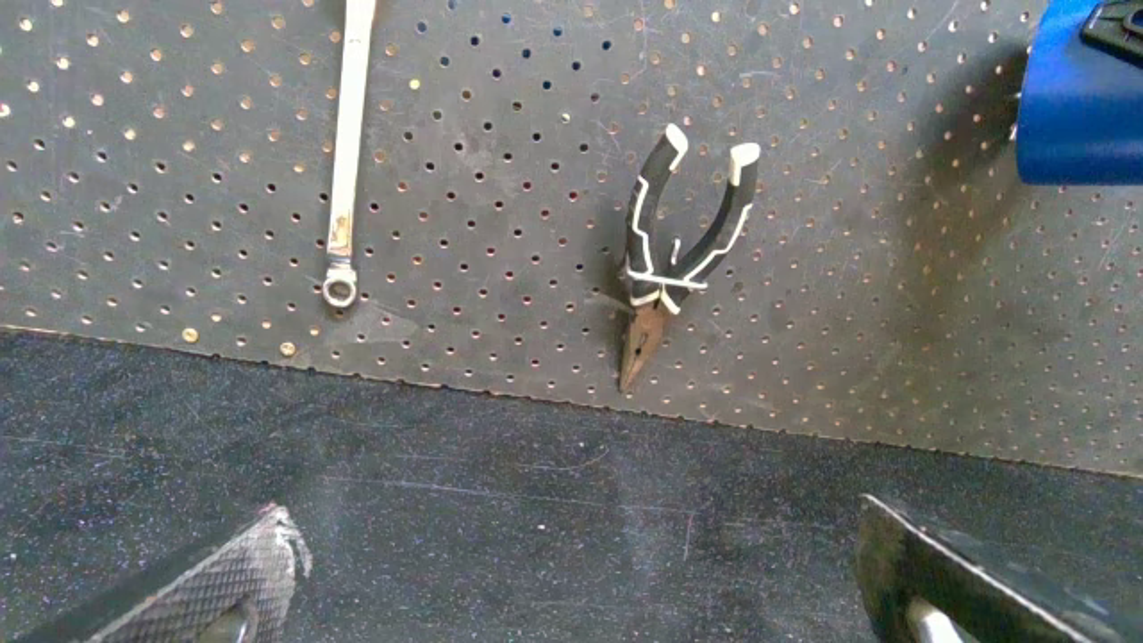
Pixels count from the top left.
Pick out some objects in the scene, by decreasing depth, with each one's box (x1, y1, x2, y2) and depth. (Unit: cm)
1. silver metal wrench: [321, 0, 377, 309], 32.9 cm
2. black handled pliers: [620, 123, 761, 393], 32.9 cm
3. blue plastic object: [1016, 0, 1143, 184], 27.0 cm

